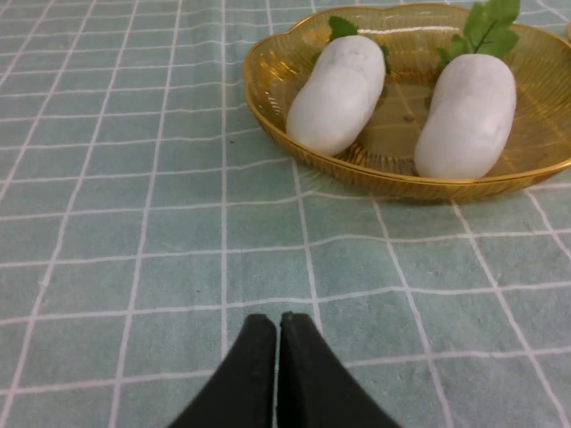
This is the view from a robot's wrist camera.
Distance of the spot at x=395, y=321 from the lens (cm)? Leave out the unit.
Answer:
26.4
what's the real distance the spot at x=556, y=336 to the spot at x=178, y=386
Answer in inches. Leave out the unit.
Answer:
7.0
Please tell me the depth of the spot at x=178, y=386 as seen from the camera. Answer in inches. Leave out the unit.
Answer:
9.3
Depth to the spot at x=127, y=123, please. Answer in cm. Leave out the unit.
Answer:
40.4
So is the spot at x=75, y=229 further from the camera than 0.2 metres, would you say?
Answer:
yes
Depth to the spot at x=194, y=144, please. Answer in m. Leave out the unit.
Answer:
0.383
